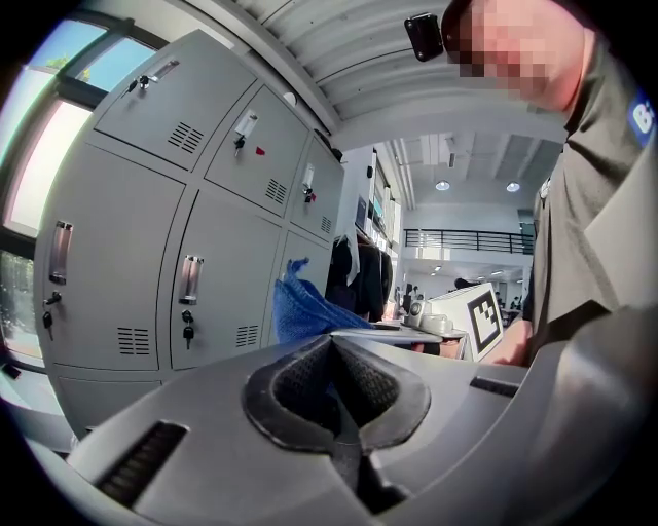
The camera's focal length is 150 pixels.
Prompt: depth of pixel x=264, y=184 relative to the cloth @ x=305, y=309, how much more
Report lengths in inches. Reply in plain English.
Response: Approximately 11.1 inches.

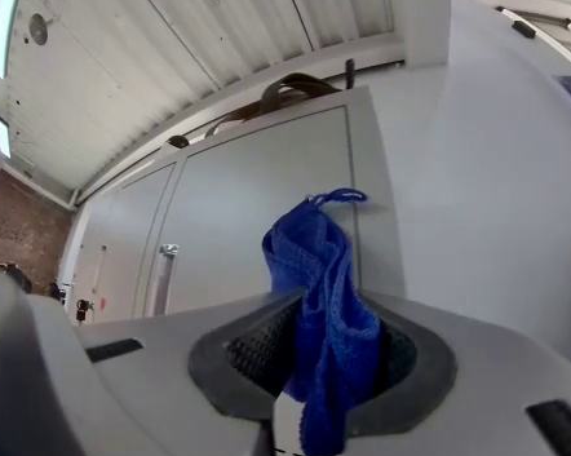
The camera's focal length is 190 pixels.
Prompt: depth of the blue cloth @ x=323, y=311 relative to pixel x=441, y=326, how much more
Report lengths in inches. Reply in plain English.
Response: Approximately 1.6 inches.

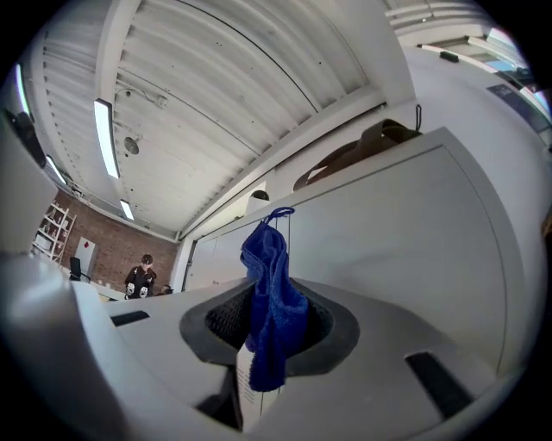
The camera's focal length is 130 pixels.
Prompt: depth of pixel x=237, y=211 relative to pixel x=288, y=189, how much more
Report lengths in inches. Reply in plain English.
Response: Approximately 35.6 inches.

